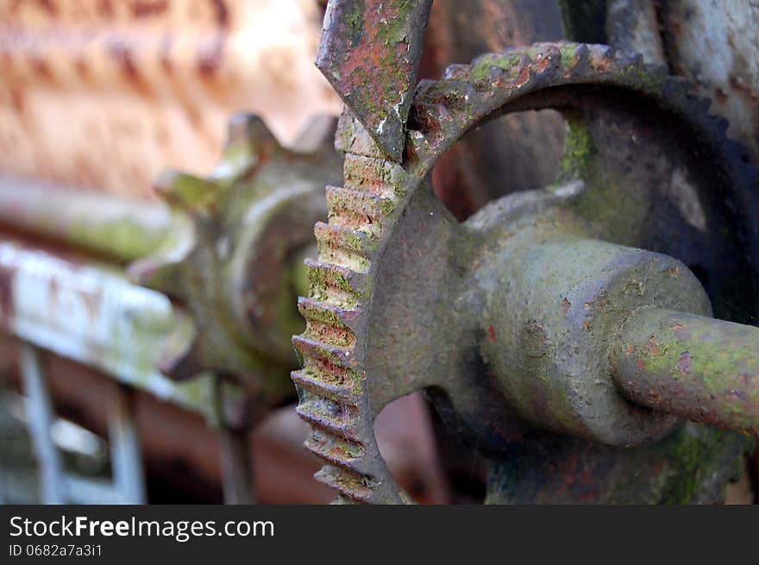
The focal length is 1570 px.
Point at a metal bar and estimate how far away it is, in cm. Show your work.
Pixel: (41, 426)
Edge pixels: (28, 343), (55, 502)
Span in the image = √((55 − 28)² + (502 − 343)²) = 161 px
Physical span ≈ 11.0 cm
Distance = focal length × physical span ÷ span in the image = 1570 × 11.0 ÷ 161 = 107.3 cm
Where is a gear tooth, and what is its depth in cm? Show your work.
Pixel: (188, 192)
Edge pixels: (155, 182), (216, 201)
Span in the image = √((216 − 155)² + (201 − 182)²) = 64 px
Physical span ≈ 2.9 cm
Distance = focal length × physical span ÷ span in the image = 1570 × 2.9 ÷ 64 = 71.1 cm
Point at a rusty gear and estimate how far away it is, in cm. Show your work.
Pixel: (243, 251)
Edge pixels: (215, 370), (269, 132)
Span in the image = √((269 − 215)² + (370 − 132)²) = 244 px
Physical span ≈ 11.3 cm
Distance = focal length × physical span ÷ span in the image = 1570 × 11.3 ÷ 244 = 72.7 cm
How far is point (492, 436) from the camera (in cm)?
58.9
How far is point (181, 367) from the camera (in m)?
0.727
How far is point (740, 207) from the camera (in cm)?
59.1
